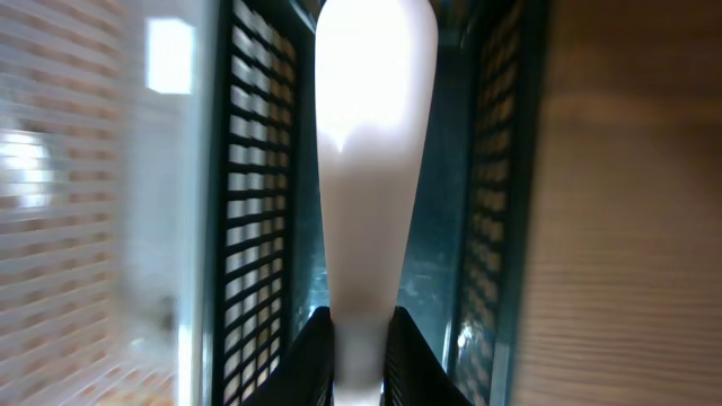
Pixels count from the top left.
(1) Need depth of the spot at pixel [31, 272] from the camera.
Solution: ~20.3cm.
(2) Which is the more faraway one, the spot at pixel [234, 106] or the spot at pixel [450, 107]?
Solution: The spot at pixel [450, 107].
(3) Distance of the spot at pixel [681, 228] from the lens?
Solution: ~19.5cm.
